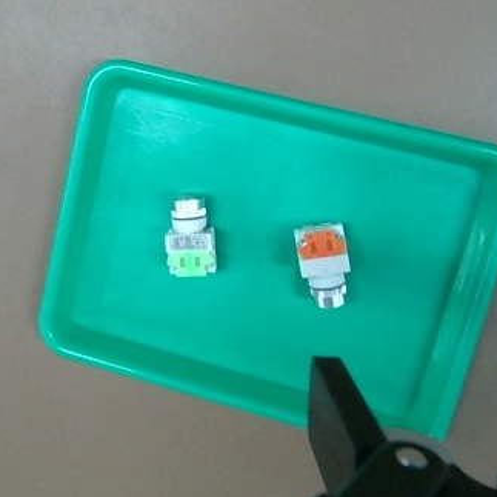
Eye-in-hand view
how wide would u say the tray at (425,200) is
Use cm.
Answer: About 33.6 cm.
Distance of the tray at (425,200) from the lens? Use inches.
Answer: About 18.2 in.
